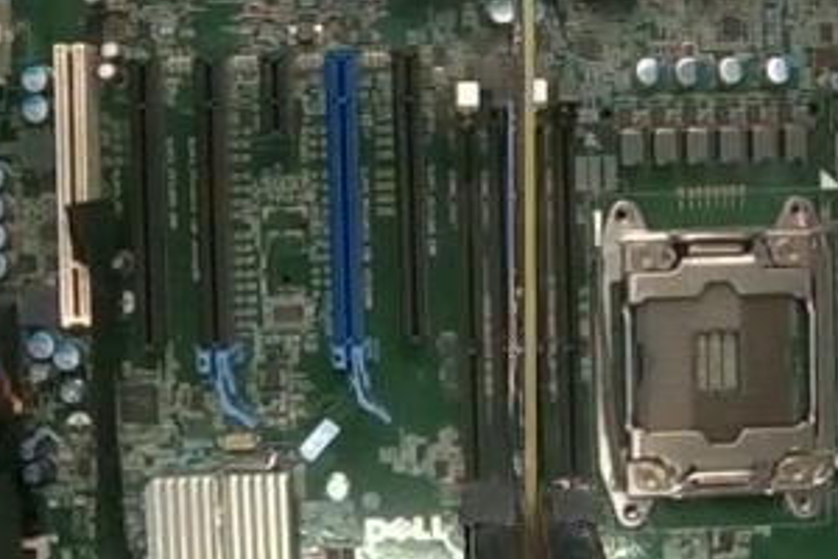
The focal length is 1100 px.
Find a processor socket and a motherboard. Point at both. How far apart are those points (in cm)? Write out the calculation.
Processor socket: pixel (716, 342), depth ≈ 35.2 cm
Motherboard: pixel (280, 378), depth ≈ 34.8 cm
Offset in the image plane ≈ 13.9 cm
Depth offset = 35.2 − 34.8 = 0.4 cm
Distance = √(offset in the image plane² + depth offset²) = √(13.9² + 0.4²) = 13.9 cm
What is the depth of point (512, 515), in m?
0.14
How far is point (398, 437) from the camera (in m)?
0.35
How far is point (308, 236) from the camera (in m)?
0.35
